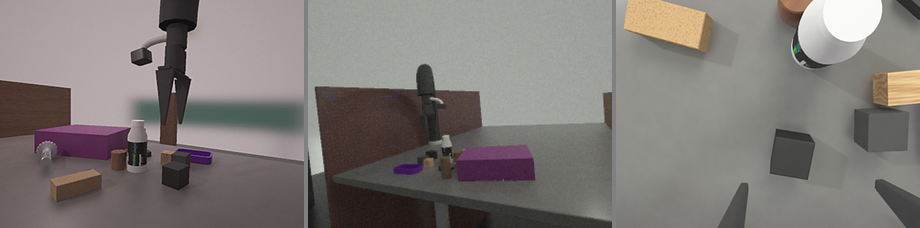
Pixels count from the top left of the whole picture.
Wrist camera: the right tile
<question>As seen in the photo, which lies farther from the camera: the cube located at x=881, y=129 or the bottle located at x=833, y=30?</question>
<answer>The cube sits farther back.</answer>
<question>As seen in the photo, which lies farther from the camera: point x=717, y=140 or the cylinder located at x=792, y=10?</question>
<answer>Point x=717, y=140 sits farther back.</answer>
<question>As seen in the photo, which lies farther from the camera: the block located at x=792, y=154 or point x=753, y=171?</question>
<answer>Point x=753, y=171 sits farther back.</answer>
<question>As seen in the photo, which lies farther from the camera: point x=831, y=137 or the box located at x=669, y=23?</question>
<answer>Point x=831, y=137 sits farther back.</answer>
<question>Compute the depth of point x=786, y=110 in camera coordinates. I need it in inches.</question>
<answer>Estimated at 9.2 inches.</answer>
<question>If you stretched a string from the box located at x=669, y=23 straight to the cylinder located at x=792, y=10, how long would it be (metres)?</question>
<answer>Close to 0.116 metres.</answer>
